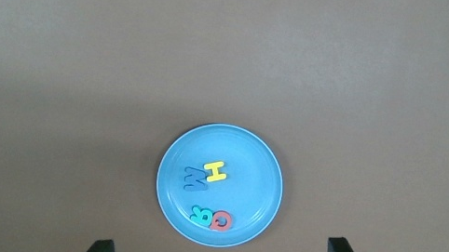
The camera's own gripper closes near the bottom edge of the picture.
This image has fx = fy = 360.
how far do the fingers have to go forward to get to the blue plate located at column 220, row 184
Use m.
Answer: 0.409
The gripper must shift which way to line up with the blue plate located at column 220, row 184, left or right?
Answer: left
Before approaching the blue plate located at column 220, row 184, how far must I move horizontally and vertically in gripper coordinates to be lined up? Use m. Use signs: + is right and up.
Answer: (-0.027, -0.105)
